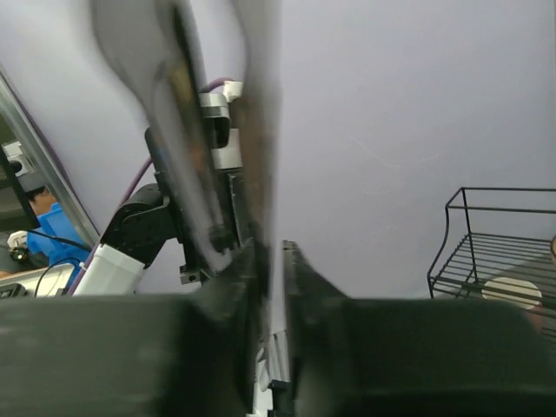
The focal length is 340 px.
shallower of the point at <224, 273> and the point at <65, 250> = point at <224, 273>
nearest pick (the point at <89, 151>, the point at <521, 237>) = point at <89, 151>
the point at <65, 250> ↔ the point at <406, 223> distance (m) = 0.790
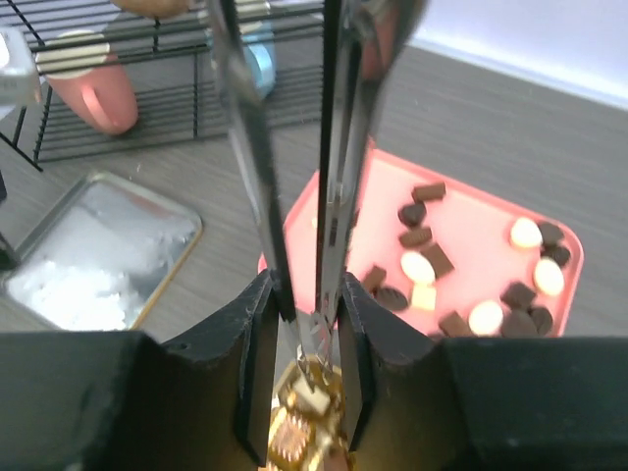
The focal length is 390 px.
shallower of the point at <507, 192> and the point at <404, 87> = point at <507, 192>
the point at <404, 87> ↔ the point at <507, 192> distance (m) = 0.205
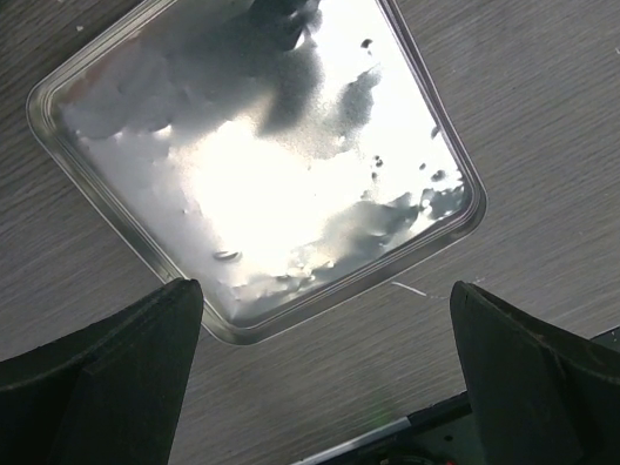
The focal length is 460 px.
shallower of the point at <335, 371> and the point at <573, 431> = point at <573, 431>
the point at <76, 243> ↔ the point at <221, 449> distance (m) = 0.189
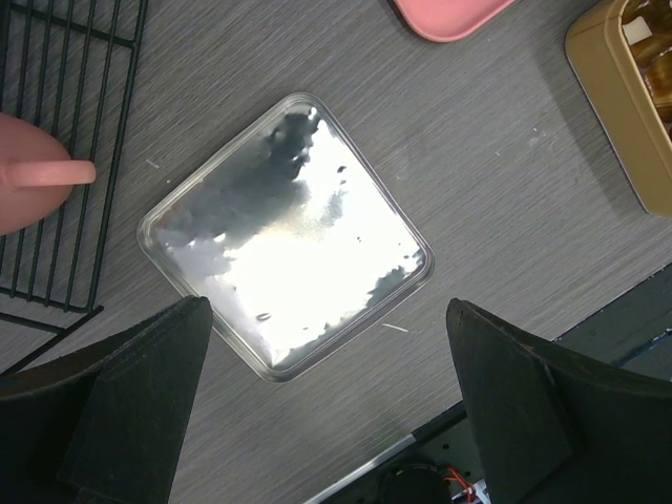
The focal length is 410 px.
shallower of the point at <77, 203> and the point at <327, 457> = point at <77, 203>
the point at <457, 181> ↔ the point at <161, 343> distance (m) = 0.283
